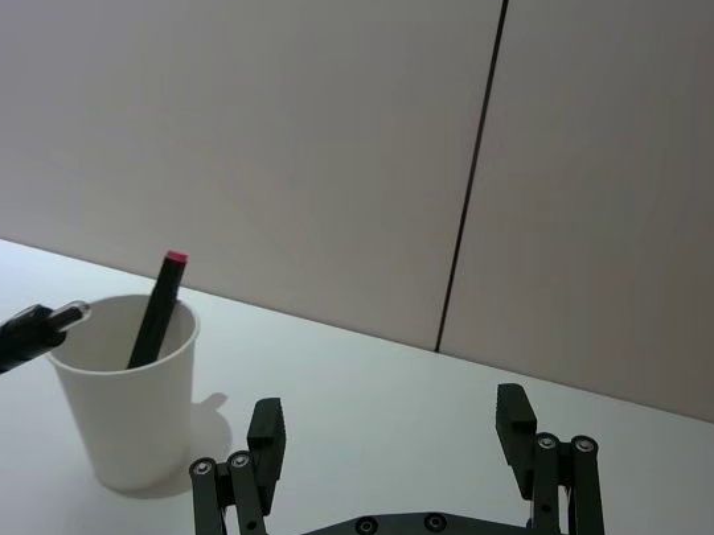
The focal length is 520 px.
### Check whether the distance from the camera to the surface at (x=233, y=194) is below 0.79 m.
Yep.

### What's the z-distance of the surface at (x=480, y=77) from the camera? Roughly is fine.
0.39 m.

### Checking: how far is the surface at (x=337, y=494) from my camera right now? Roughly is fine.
0.39 m.

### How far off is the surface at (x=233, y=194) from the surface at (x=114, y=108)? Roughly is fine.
0.14 m.

